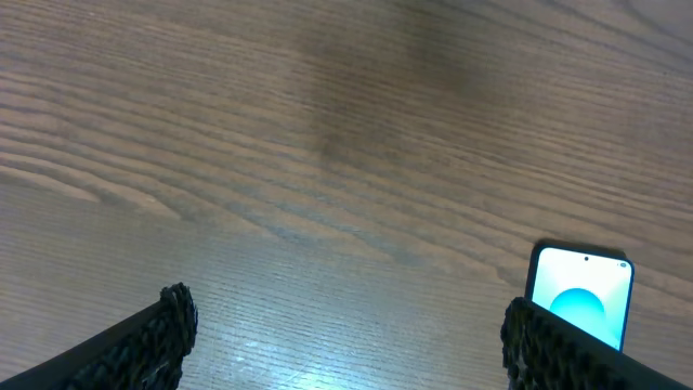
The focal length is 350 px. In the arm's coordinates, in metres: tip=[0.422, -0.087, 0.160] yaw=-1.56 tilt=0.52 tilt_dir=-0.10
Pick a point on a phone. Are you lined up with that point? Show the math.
Phone: at (580, 275)
Where the gripper would land: (333, 253)
Error right in the image ≈ 0.186 m
Error up in the image ≈ -0.015 m
Image right, in the arm's axes = (cos(yaw), sin(yaw)) = (cos(-1.56), sin(-1.56)) = (0.011, -1.000)
Image up, in the arm's axes = (-sin(yaw), cos(yaw)) = (1.000, 0.011)
Move = error right * image right + error up * image up = 0.186 * (0.011, -1.000) + (-0.015) * (1.000, 0.011) = (-0.013, -0.186) m
Goal = tip + move = (0.422, -0.087) + (-0.013, -0.186) = (0.409, -0.273) m
Distance to move = sqrt((-0.013)^2 + (-0.186)^2) = 0.186 m
Lined up (within 0.02 m)? 0.186 >= 0.02, so no
